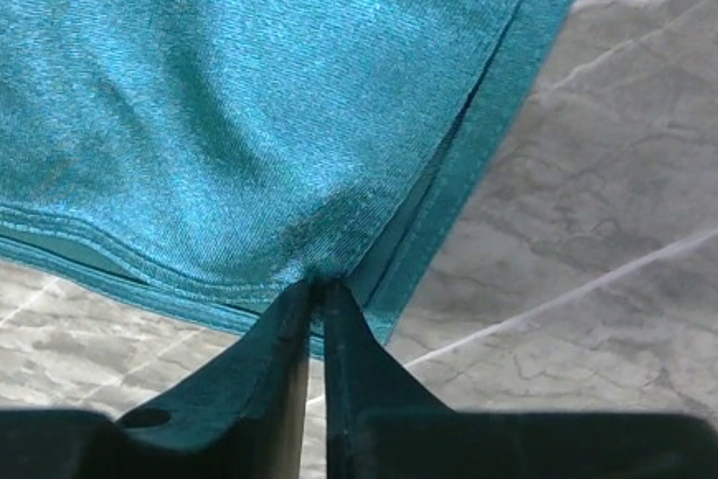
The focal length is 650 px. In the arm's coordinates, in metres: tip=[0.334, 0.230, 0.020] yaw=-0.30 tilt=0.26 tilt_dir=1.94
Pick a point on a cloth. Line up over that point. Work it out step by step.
Cloth: pixel (188, 71)
Spot straight below the gripper: (321, 283)
Offset right in the picture ≈ -0.024 m
Offset up in the picture ≈ 0.052 m
Picture right, in the arm's axes = (cos(yaw), sin(yaw)) = (cos(-0.30), sin(-0.30)) = (0.955, -0.296)
Picture up, in the arm's axes = (-sin(yaw), cos(yaw)) = (0.296, 0.955)
Move = offset right × picture right + offset up × picture up = -0.024 × (0.955, -0.296) + 0.052 × (0.296, 0.955) = (-0.008, 0.057) m
Goal = tip + move = (0.334, 0.230) + (-0.008, 0.057) = (0.326, 0.287) m
Length of the move = √((-0.008)² + 0.057²) = 0.058 m
Lined up before the move (within 0.02 m)? 0.058 ≥ 0.02, so no
